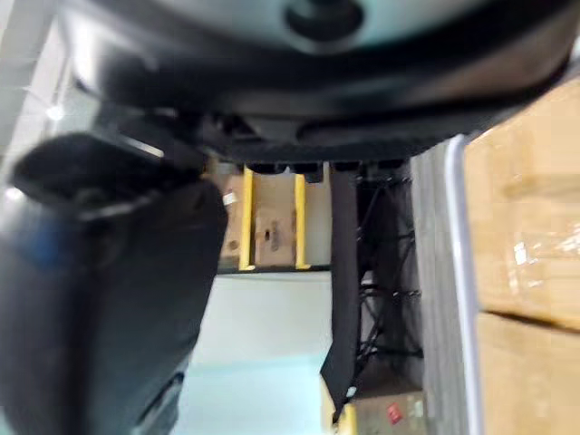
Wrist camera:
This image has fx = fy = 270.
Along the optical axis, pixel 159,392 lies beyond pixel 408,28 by 2.7 centimetres.
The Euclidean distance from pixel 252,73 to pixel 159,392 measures 7.5 centimetres.
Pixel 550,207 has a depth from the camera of 26.5 centimetres.
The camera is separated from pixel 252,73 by 4.5 centimetres.
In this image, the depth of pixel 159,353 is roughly 6.2 centimetres.
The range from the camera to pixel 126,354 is 5.6 centimetres.
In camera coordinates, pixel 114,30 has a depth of 4.2 centimetres.
